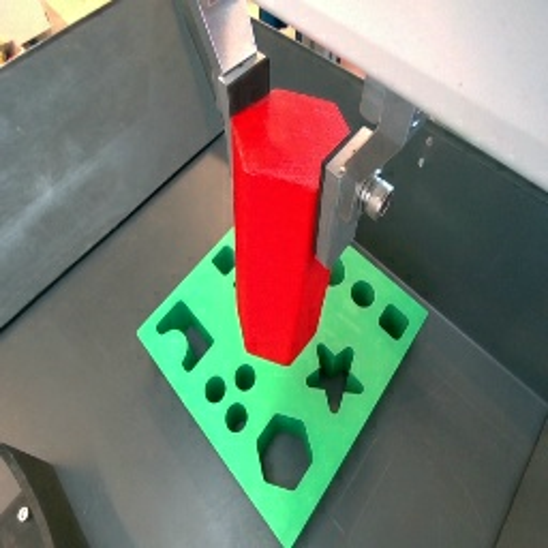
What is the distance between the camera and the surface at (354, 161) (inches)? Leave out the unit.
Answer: 4.1
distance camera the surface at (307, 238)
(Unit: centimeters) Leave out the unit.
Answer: 12.7
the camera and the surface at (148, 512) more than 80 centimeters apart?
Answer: no
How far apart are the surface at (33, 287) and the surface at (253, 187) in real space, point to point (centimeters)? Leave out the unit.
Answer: 46.2
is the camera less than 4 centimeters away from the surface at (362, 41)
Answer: no
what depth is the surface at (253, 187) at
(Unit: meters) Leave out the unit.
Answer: 0.118
